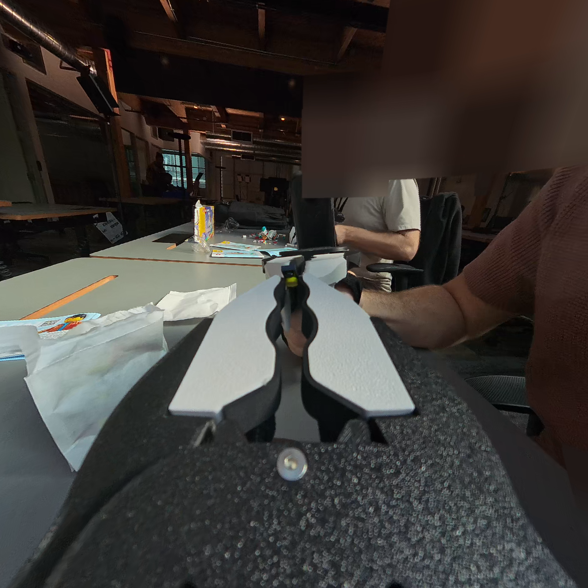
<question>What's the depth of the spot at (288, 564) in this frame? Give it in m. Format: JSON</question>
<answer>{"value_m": 0.038}</answer>
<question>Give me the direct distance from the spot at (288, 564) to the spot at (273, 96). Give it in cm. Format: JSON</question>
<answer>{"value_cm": 561.4}</answer>
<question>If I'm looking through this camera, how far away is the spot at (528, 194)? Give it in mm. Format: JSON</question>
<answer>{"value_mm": 4002}</answer>
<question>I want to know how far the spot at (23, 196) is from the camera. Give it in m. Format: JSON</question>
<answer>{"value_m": 4.159}</answer>
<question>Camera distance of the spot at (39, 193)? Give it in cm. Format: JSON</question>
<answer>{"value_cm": 437.3}</answer>
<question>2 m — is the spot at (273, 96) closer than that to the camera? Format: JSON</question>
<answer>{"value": false}</answer>
